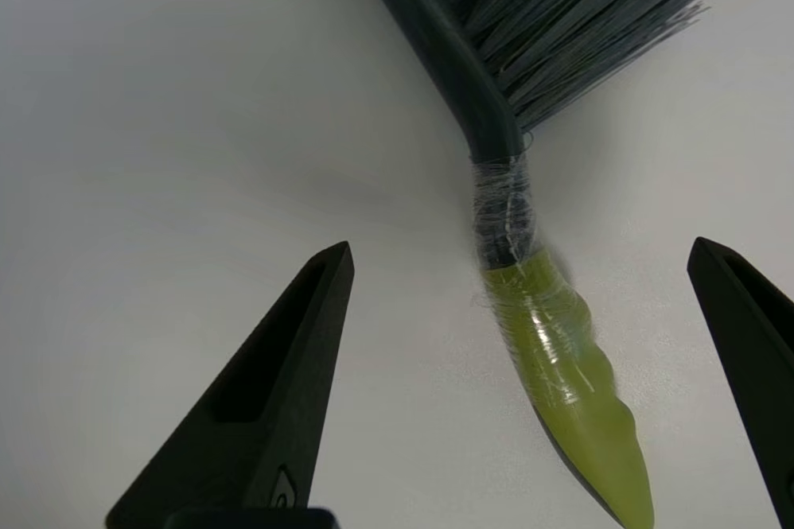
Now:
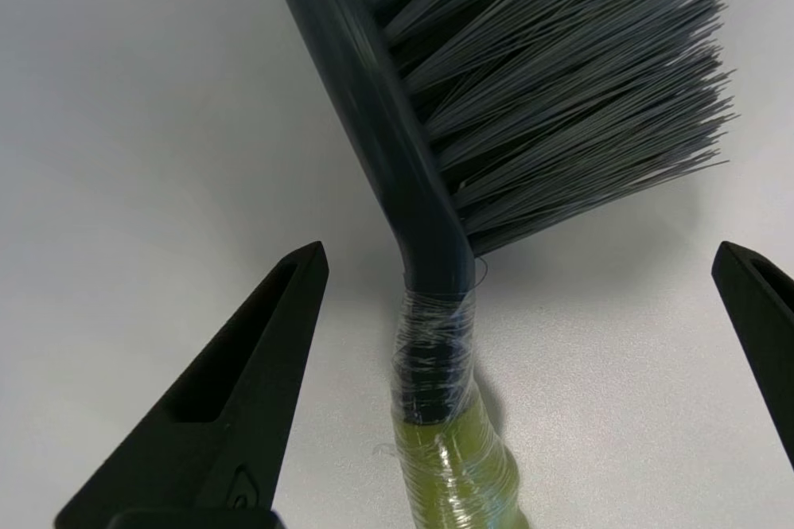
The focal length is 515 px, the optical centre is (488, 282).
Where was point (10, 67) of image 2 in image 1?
[169, 69]
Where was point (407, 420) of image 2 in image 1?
[491, 267]
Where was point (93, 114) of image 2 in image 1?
[226, 90]
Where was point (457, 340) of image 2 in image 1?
[519, 195]
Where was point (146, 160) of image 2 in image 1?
[267, 117]
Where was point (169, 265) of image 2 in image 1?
[295, 196]
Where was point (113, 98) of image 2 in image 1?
[237, 75]
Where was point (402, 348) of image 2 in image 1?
[478, 212]
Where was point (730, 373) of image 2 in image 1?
[761, 210]
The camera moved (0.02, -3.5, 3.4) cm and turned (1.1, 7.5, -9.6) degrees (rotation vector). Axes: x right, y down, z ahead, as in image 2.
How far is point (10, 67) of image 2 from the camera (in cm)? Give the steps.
Match in image 1: (169, 69)
Lens distortion: small
Without the rotation = (169, 69) rotated by (-1.1, -7.5, 9.6) degrees = (115, 2)
Shift in x = 115 - 10 = 105 px
Pixels from centre = 115 - 488 = -373 px
Depth = (focal length * move right - pixels from centre * move ahead) / shift = (515 * 0.02 - (-373) * 3.4) / 105 = (10.3 - (-1268.2)) / 105 = 1278.5 / 105 = 12.2 cm
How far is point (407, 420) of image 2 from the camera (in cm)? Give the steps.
Match in image 1: (491, 267)
Lens distortion: small
Without the rotation = (491, 267) rotated by (-1.1, -7.5, 9.6) degrees = (425, 272)
Shift in y = 272 - 420 = -148 px
Pixels from centre = 272 - 282 = -10 px
Depth = (focal length * move down - pixels from centre * move ahead) / shift = (515 * (-3.5) - (-10) * 3.4) / (-148) = (-1802.5 - (-34)) / (-148) = -1768.5 / (-148) = 11.9 cm
